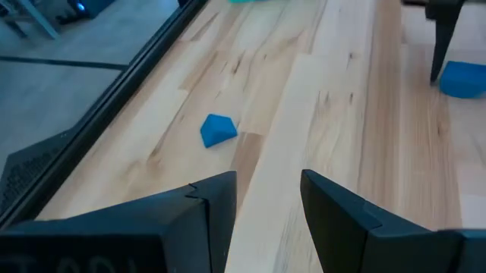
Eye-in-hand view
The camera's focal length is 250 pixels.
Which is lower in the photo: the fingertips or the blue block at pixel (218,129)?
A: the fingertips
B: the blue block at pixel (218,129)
A
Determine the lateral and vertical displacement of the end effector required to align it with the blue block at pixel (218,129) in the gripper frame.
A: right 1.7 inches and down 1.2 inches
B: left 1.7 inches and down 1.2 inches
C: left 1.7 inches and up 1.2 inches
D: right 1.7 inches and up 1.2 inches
B
